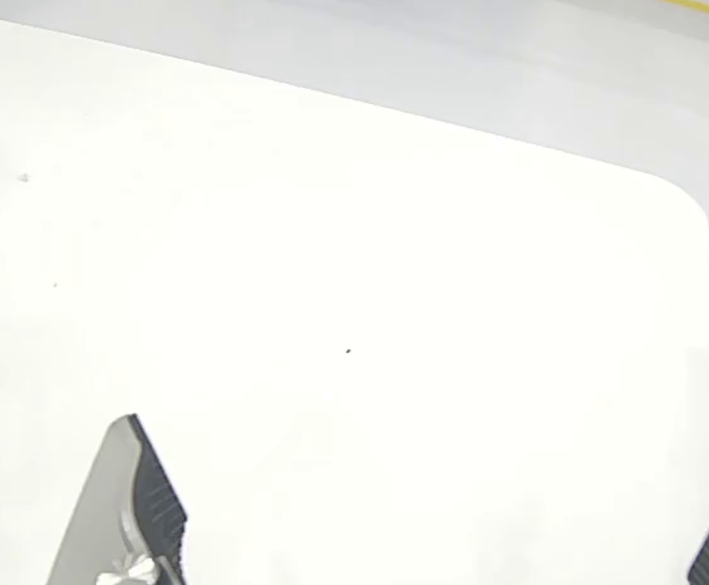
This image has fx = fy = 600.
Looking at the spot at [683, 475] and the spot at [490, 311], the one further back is the spot at [490, 311].
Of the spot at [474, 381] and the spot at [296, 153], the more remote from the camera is the spot at [296, 153].
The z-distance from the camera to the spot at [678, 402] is 0.338 m.
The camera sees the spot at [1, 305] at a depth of 0.358 m.
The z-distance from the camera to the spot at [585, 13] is 2.529 m.
